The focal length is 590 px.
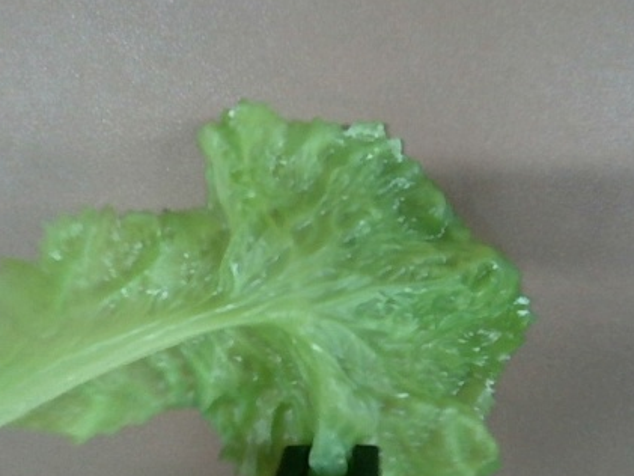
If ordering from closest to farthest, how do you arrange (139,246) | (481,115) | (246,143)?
(139,246), (246,143), (481,115)

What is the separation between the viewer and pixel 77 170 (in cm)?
18.0

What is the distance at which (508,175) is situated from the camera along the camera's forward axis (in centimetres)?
17.6

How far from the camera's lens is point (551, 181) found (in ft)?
0.58

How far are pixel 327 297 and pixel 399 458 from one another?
5.1 centimetres

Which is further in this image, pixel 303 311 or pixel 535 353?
pixel 535 353

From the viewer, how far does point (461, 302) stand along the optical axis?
154mm

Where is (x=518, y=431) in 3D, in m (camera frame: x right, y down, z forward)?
(0.068, 0.065, 0.188)

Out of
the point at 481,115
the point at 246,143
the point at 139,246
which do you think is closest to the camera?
the point at 139,246

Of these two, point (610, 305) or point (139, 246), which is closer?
point (139, 246)

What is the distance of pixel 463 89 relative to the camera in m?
0.17

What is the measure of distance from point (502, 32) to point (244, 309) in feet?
0.36

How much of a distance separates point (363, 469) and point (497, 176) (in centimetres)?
9.5

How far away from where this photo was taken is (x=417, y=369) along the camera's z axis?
0.15 meters

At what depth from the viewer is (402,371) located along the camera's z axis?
0.15m

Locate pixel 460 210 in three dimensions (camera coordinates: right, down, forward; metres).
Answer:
(0.044, -0.008, 0.178)

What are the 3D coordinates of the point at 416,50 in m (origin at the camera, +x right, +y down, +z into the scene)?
(0.029, -0.054, 0.172)

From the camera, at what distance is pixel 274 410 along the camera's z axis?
149mm

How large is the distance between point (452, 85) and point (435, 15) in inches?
0.78

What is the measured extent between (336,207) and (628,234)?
9.8 cm

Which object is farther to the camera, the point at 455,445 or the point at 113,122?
the point at 113,122

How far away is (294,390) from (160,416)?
0.218ft

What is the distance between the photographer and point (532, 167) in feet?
0.57
